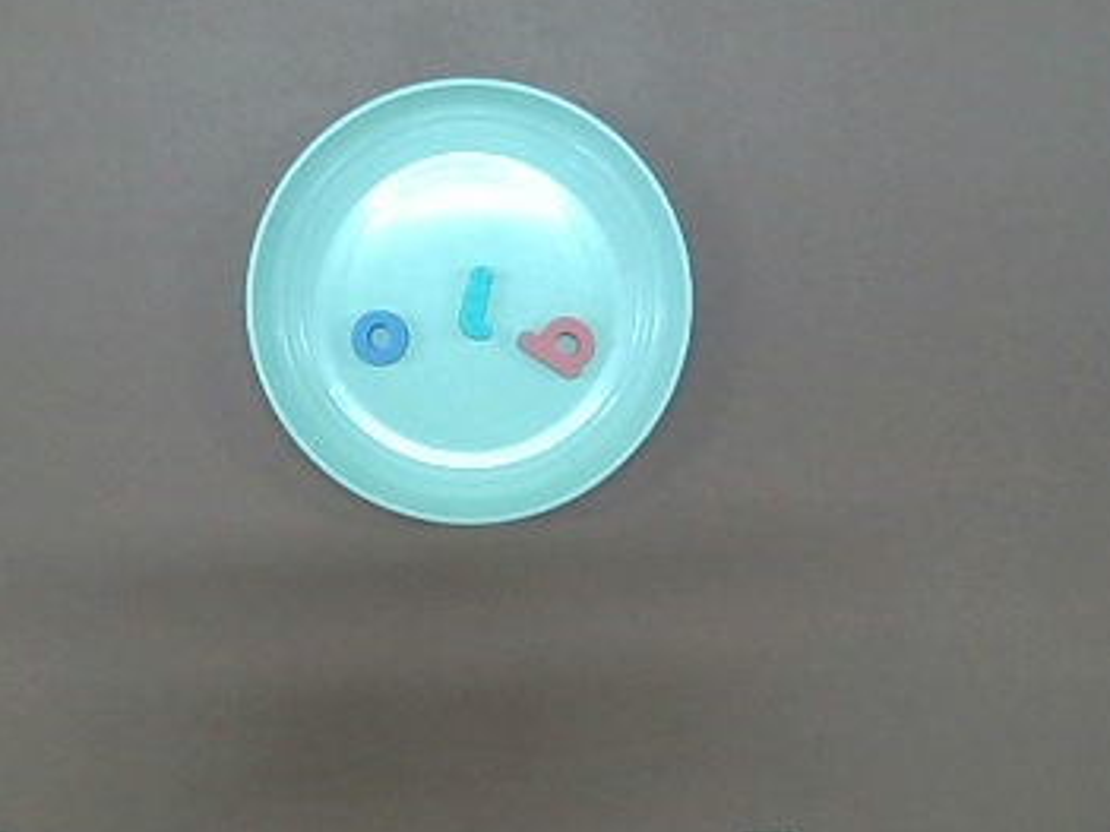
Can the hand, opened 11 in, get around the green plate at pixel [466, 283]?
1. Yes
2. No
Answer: 1.
